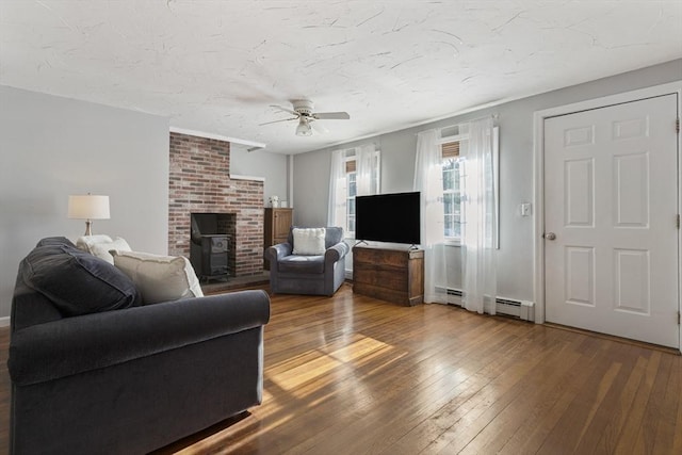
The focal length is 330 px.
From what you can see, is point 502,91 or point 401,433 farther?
point 502,91

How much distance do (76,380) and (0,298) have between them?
10.6 ft

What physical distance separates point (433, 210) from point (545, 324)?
1.80 m

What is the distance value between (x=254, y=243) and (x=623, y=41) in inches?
214

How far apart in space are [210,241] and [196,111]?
2.03 meters

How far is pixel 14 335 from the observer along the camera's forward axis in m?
1.23

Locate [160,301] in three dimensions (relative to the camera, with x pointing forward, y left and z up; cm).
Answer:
(173, 94, -38)

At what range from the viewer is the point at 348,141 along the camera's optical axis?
18.8 ft

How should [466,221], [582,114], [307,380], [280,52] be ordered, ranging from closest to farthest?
[307,380] → [280,52] → [582,114] → [466,221]

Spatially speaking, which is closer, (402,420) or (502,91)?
(402,420)

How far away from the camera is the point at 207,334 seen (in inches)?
63.5

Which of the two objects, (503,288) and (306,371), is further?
(503,288)

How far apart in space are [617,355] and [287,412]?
105 inches

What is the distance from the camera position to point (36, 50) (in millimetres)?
2695

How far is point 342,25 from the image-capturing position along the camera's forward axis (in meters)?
2.31

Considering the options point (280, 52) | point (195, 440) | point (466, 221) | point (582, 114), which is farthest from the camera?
point (466, 221)

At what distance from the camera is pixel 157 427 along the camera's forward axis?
4.88ft

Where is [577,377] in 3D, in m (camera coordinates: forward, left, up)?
(2.29, -1.63, -1.04)

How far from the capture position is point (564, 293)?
134 inches

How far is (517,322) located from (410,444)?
2.49 metres

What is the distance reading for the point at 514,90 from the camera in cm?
347

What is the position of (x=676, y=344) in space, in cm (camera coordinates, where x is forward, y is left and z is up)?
(279, -282, -98)

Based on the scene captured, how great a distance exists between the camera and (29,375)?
119 cm
